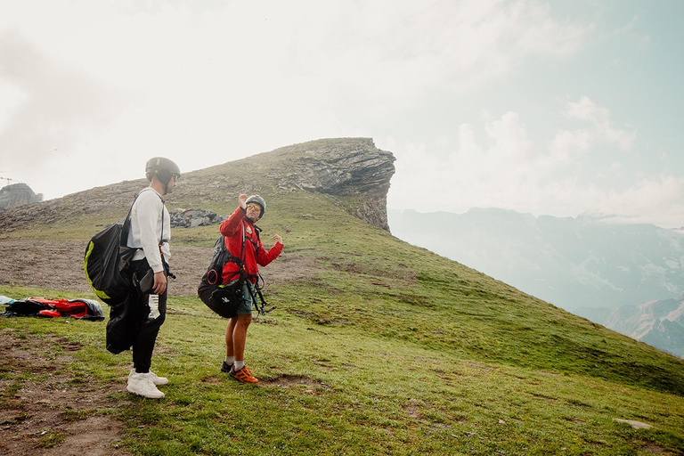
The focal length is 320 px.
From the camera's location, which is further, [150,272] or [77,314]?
[77,314]

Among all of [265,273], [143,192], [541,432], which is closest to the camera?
[143,192]

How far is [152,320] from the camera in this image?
19.6 feet

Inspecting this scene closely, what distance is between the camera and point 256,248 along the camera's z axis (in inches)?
311

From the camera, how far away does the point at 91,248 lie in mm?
5801

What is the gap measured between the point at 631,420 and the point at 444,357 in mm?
8126

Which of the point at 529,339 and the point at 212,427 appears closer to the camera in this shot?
the point at 212,427

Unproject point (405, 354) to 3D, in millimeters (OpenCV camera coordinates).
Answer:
(3397, 6771, 17047)

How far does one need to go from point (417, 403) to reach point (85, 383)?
8254mm

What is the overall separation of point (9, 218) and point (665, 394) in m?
93.6

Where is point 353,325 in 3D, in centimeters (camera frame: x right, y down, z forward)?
(76, 668, 2189)

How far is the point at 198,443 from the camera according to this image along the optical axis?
5121mm

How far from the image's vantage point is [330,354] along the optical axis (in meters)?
13.7

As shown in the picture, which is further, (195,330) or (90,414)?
(195,330)

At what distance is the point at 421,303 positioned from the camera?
2898 centimetres

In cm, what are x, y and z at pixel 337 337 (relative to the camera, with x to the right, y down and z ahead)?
(-28, 632, 1850)

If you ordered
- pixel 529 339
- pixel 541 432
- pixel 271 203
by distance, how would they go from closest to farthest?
pixel 541 432
pixel 529 339
pixel 271 203

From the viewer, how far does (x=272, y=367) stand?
9.66m

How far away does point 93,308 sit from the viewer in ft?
41.0

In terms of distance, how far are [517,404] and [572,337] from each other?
71.8ft

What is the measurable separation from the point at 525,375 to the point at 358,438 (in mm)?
14819

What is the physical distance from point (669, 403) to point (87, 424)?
2459 cm

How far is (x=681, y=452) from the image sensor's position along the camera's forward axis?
9.47 metres
